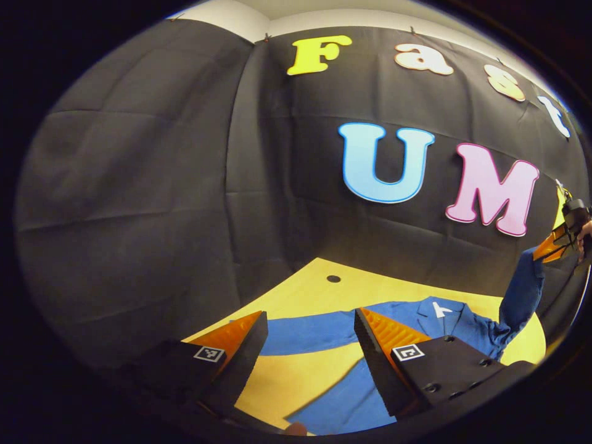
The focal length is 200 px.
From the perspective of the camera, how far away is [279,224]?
2.991 ft

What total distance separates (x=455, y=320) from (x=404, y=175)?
0.593m

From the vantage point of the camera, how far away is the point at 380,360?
72 mm

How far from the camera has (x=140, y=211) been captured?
1.693ft

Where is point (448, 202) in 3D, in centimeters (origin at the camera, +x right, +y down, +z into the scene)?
(52.3, -8.2, 52.9)

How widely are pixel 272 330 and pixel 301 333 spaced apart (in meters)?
0.073

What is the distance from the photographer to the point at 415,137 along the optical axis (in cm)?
51.4

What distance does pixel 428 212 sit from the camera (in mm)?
582

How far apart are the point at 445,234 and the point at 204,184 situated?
3.106 feet

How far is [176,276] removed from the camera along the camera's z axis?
2.126 feet

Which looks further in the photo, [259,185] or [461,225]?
[259,185]

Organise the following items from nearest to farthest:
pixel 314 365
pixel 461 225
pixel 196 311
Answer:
pixel 314 365
pixel 461 225
pixel 196 311

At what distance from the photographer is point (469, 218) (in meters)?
0.488

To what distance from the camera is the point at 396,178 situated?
606 millimetres

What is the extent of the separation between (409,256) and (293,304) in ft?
1.596

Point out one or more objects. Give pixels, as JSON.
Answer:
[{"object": "black wall cloth", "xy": [131, 185]}]

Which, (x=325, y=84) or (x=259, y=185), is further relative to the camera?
(x=259, y=185)

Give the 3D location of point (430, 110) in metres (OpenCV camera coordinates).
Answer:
(0.443, -0.438, 0.449)
